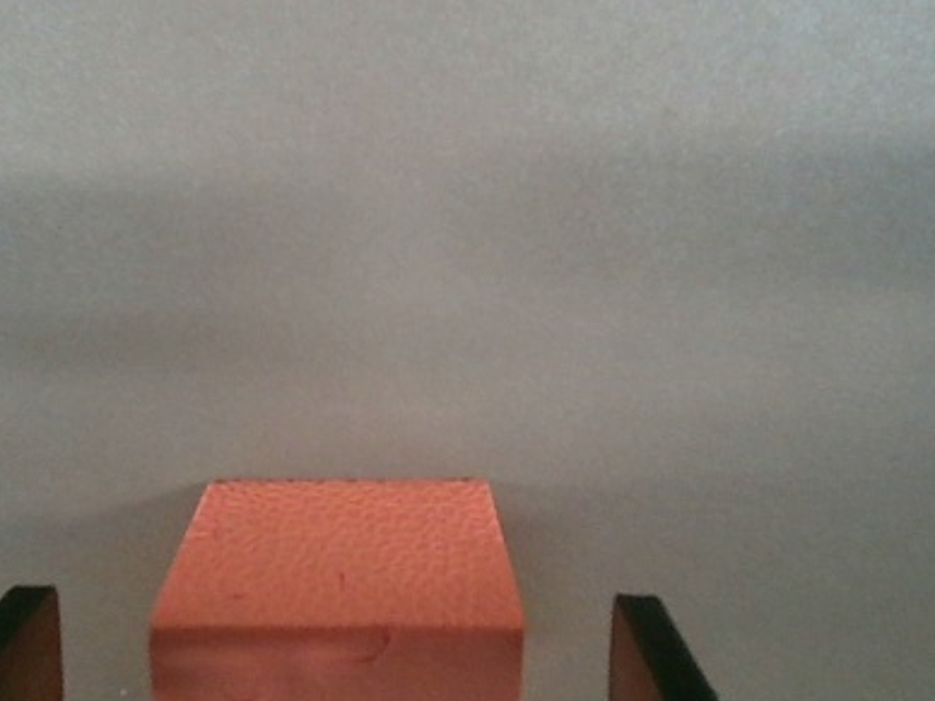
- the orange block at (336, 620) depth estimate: 14 centimetres
